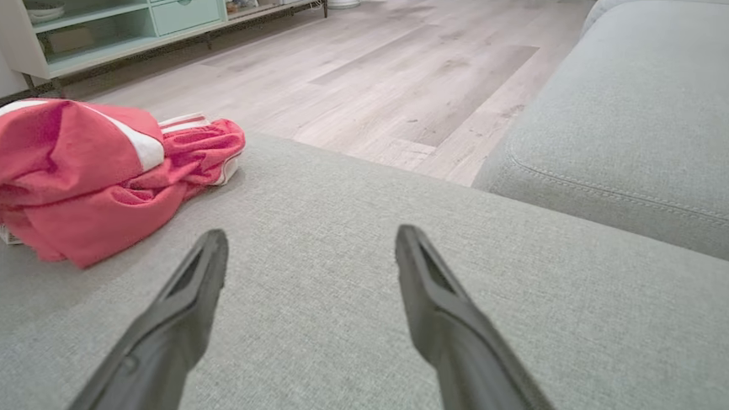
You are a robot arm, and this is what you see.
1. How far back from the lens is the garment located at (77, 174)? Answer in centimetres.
27.2
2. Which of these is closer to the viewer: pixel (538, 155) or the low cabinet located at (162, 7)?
pixel (538, 155)
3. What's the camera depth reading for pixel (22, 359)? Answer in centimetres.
24.1
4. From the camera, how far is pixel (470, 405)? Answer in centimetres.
6.7
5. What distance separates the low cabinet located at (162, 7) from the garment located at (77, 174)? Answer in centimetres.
205.3
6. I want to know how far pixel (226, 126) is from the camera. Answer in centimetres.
42.6
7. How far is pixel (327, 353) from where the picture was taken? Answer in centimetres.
24.3
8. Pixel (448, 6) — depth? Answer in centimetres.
317.0
